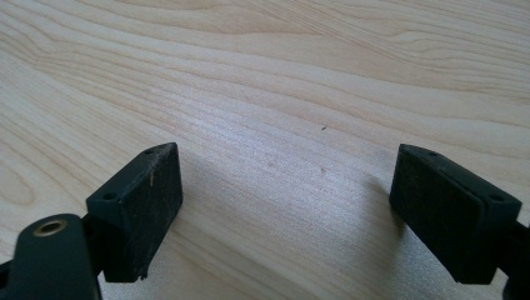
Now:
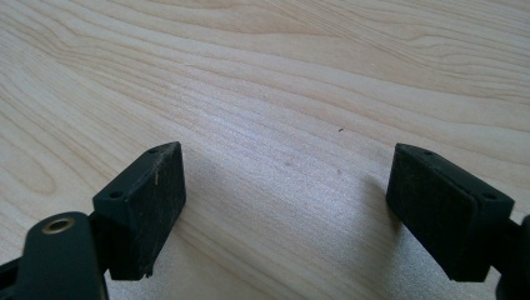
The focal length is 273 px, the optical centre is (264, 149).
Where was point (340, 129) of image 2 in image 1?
[323, 127]
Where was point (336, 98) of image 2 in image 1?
[319, 96]
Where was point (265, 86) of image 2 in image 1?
[247, 87]
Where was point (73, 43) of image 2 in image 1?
[50, 48]
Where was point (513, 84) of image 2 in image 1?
[492, 77]
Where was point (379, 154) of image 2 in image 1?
[362, 151]
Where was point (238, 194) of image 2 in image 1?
[221, 197]
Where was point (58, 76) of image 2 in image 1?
[35, 83]
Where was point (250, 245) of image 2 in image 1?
[234, 248]
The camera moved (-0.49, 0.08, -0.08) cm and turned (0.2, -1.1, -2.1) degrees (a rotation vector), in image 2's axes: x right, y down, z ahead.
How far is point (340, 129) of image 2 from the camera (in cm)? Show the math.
Match in image 1: (323, 127)
Lens distortion: small
With the camera's turn undone = (323, 127) rotated by (-0.2, 1.1, 2.1) degrees = (329, 130)
Shift in x = 329 - 340 = -11 px
Pixels from centre = 329 - 264 = 65 px
Depth = (focal length · move right - pixels from centre · move ahead) / shift = (273 · (-0.49) - 65 · (-0.08)) / (-11) = (-133.77 - (-5.2)) / (-11) = -128.57 / (-11) = 11.7 cm
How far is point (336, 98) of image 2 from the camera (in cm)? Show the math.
Match in image 1: (319, 96)
Lens distortion: small
With the camera's turn undone = (319, 96) rotated by (-0.2, 1.1, 2.1) degrees = (326, 99)
Shift in x = 326 - 336 = -10 px
Pixels from centre = 326 - 264 = 62 px
Depth = (focal length · move right - pixels from centre · move ahead) / shift = (273 · (-0.49) - 62 · (-0.08)) / (-10) = (-133.77 - (-4.96)) / (-10) = -128.81 / (-10) = 12.9 cm
